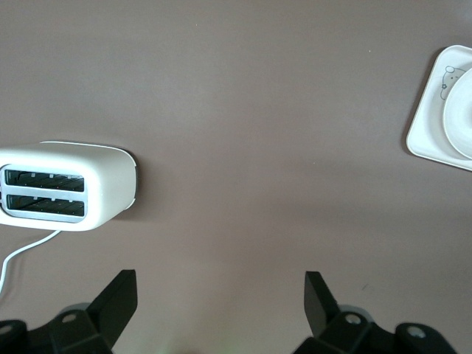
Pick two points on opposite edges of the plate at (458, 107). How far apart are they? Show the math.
Real size ~ 13.9 cm
Edges: (457, 80), (457, 150)
Size in the image = 150 - 80 = 70 px
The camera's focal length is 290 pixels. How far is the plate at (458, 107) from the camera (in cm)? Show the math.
Depth = focal length * real size / size in the image = 290 * 13.9 / 70 = 57.6 cm
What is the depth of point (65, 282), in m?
0.661
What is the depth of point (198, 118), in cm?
59.1
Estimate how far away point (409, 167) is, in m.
0.603
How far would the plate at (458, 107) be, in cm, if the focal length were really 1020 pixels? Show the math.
Depth = focal length * real size / size in the image = 1020 * 13.9 / 70 = 202.5 cm
